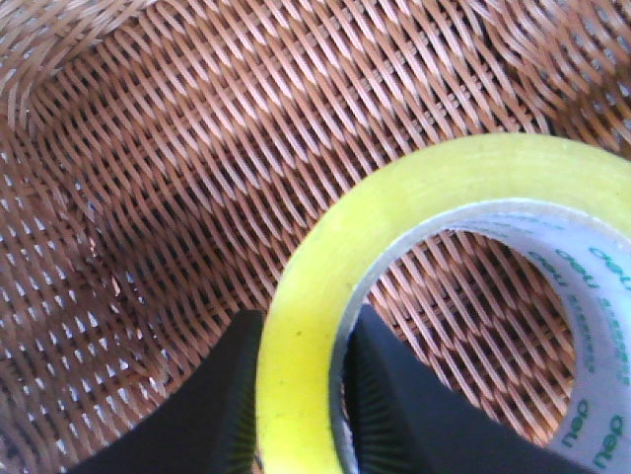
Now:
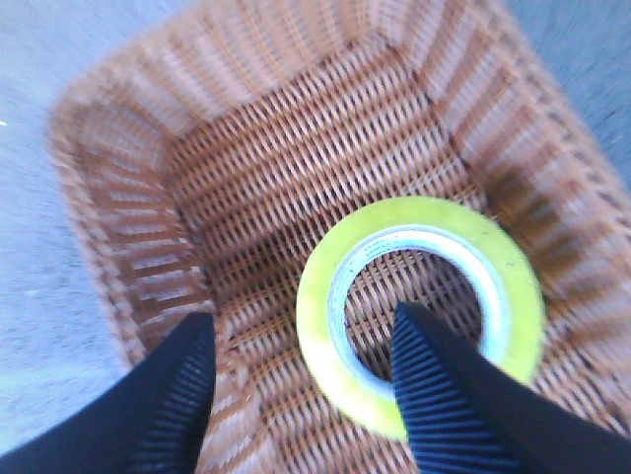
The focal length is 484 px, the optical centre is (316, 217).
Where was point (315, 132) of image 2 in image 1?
[263, 43]
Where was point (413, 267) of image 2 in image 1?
[438, 248]
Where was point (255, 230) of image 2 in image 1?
[189, 211]
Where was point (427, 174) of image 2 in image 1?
[450, 96]
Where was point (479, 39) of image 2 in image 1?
out of view
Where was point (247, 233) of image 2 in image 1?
[178, 217]
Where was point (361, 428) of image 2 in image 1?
out of view
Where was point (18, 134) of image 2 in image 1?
out of view
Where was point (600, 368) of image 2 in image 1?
out of view
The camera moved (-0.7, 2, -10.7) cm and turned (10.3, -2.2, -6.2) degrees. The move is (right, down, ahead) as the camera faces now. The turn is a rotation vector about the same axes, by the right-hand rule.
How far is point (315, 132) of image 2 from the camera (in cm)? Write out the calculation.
Same point in image 1: (263, 43)
Lens distortion: small
Without the rotation = (263, 43) rotated by (-10.3, 2.2, 6.2) degrees = (297, 133)
Shift in x = 297 − 315 = -18 px
Pixels from centre = 297 − 316 = -19 px
Depth = (focal length × move right − pixels from centre × move ahead) ÷ shift = (484 × (-0.7) − (-19) × (-10.7)) ÷ (-18) = (-338.8 − 203.3) ÷ (-18) = -542.1 ÷ (-18) = 30.1 cm
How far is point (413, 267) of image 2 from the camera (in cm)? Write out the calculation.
Same point in image 1: (438, 248)
Lens distortion: small
Without the rotation = (438, 248) rotated by (-10.3, 2.2, 6.2) degrees = (453, 353)
Shift in y = 353 − 267 = 86 px
Pixels from centre = 353 − 217 = 136 px
Depth = (focal length × move down − pixels from centre × move ahead) ÷ shift = (484 × 2 − 136 × (-10.7)) ÷ 86 = (968 − (-1455.2)) ÷ 86 = 2423.2 ÷ 86 = 28.2 cm
